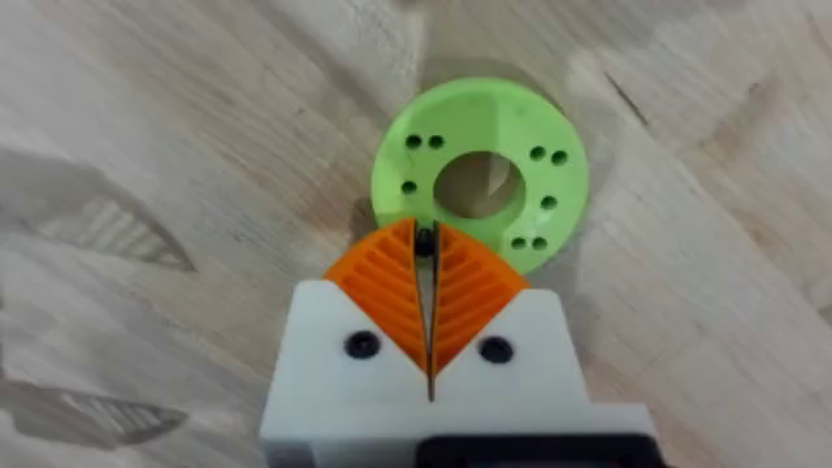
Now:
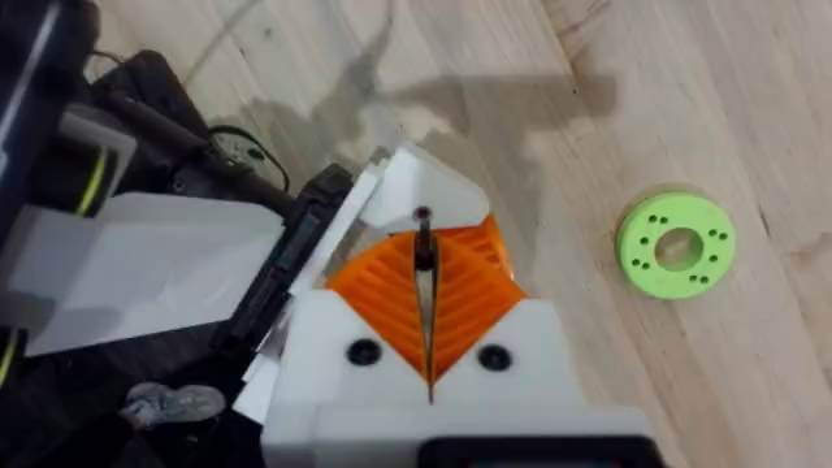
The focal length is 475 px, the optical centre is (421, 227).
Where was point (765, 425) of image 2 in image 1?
[744, 414]
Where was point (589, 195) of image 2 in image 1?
[298, 159]
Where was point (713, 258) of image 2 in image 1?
[547, 201]
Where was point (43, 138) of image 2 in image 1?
moved
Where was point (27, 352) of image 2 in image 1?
moved
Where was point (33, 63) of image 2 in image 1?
moved
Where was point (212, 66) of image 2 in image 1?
out of view
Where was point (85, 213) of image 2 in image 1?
out of view
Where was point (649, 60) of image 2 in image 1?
out of view
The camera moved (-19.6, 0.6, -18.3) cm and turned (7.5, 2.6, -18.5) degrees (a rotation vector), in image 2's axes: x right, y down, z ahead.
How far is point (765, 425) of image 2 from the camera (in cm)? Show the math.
In image 1: (744, 414)
Lens distortion: small
Corrected for the turn = (744, 414) rotated by (-7.5, -2.6, 18.5) degrees = (648, 580)
Parallax in y = 580 - 425 = 155 px
Pixels from centre = 580 - 227 = 353 px
Depth = (focal length * move down - pixels from centre * move ahead) / parallax = (475 * 0.6 - 353 * (-18.3)) / 155 = (285 - (-6459.9)) / 155 = 6744.9 / 155 = 43.5 cm
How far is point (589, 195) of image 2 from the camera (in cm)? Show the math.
In image 1: (298, 159)
Lens distortion: small
Corrected for the turn = (298, 159) rotated by (-7.5, -2.6, 18.5) degrees = (295, 181)
Parallax in x = 295 - 589 = -294 px
Pixels from centre = 295 - 421 = -126 px
Depth = (focal length * move right - pixels from centre * move ahead) / parallax = (475 * (-19.6) - (-126) * (-18.3)) / (-294) = (-9310 - 2305.8) / (-294) = -11615.8 / (-294) = 39.5 cm
